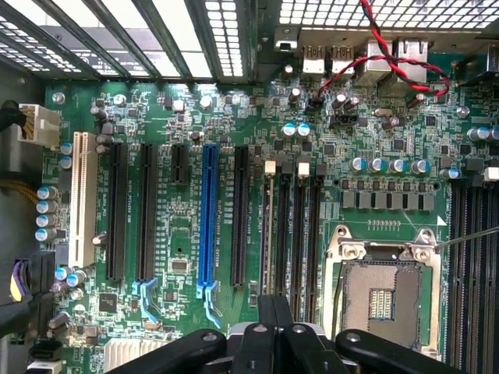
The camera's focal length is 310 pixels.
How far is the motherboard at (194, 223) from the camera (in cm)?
20.2
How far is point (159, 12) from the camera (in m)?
0.128
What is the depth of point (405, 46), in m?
0.173
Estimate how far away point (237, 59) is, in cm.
16.9
